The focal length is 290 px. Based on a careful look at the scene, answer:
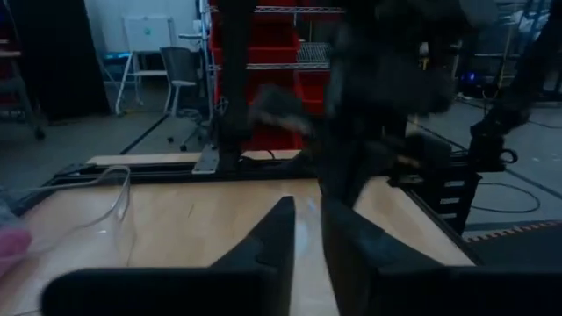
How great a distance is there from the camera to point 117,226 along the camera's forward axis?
0.470 metres

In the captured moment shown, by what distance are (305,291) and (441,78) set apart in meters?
0.275

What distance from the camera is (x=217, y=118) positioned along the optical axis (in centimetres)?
58.0

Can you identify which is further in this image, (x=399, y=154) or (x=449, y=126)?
(x=449, y=126)

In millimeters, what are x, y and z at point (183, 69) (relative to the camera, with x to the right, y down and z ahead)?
(-980, -900, 2807)

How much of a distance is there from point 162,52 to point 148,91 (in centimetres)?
180.6

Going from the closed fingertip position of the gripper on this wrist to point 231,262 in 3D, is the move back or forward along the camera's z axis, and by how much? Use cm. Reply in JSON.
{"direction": "back", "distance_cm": 5.0}

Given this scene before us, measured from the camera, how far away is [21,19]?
10.854 feet

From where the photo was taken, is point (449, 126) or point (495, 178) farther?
point (449, 126)

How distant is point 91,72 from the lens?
393.7 cm

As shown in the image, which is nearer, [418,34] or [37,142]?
[418,34]

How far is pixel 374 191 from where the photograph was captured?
0.581 m

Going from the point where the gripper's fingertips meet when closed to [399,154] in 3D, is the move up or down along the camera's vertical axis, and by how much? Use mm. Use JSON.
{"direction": "up", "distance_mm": 24}

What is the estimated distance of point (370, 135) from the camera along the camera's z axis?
23.9 centimetres

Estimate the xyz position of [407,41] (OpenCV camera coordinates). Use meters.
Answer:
(0.102, -0.098, 0.232)

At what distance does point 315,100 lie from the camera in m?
1.917

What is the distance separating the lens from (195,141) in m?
3.167

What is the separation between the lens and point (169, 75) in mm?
2881

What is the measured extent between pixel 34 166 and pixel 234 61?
3067mm

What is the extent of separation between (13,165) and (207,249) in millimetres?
3277

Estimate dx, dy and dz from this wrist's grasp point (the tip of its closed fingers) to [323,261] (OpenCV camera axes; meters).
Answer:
(0.047, 0.121, 0.286)

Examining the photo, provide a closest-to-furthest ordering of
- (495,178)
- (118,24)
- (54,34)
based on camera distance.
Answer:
(495,178), (54,34), (118,24)

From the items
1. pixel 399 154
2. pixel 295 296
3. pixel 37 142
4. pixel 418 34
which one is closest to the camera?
pixel 418 34

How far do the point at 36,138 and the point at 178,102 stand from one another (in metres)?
1.984

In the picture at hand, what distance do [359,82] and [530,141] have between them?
414.8 centimetres

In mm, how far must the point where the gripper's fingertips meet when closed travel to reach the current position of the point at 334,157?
132

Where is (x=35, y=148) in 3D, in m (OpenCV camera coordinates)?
(-2.661, -0.127, 3.025)
